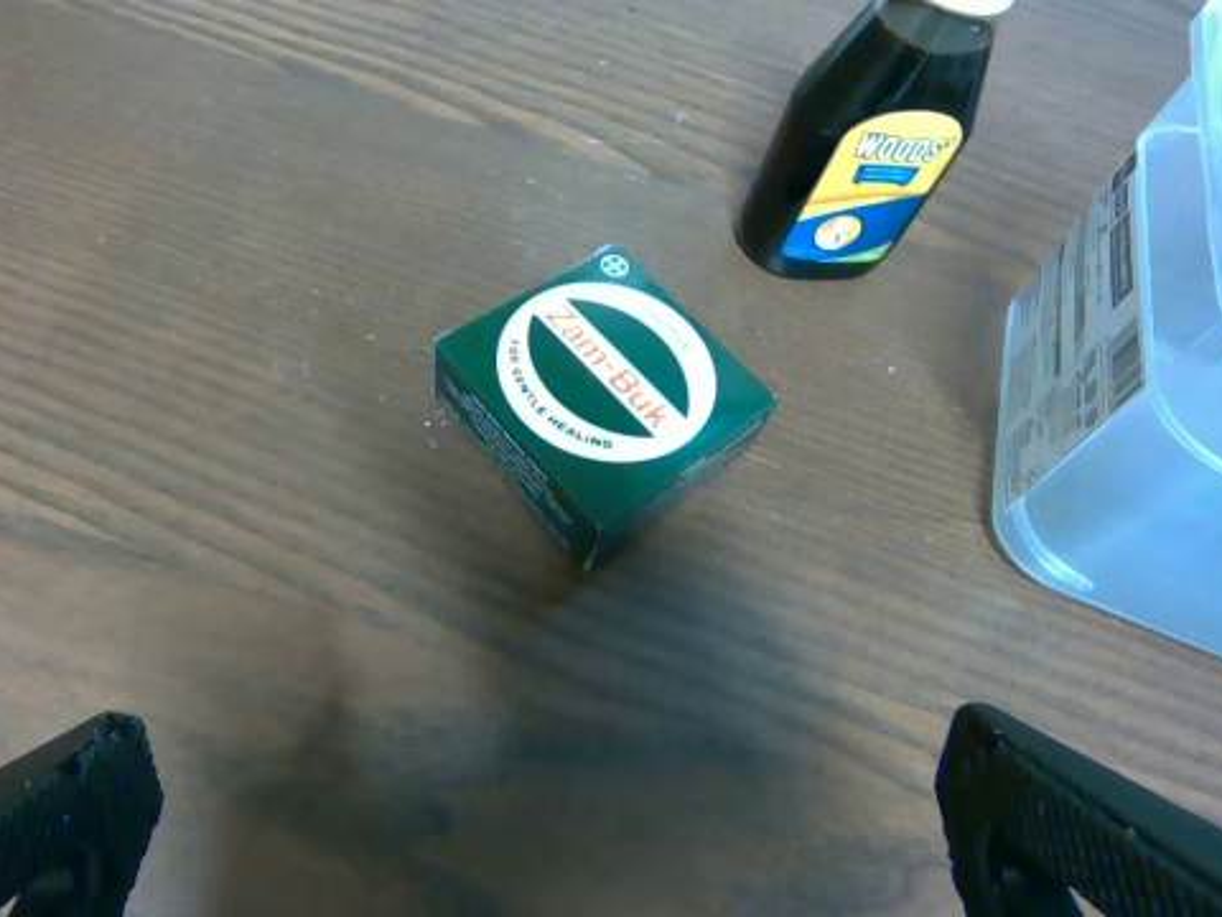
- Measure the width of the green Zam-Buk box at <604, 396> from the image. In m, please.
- 0.064 m
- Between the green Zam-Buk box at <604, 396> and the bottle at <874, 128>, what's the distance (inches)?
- 4.2 in
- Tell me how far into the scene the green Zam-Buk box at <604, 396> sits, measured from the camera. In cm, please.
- 20.5 cm
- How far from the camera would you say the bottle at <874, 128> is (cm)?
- 22.2 cm
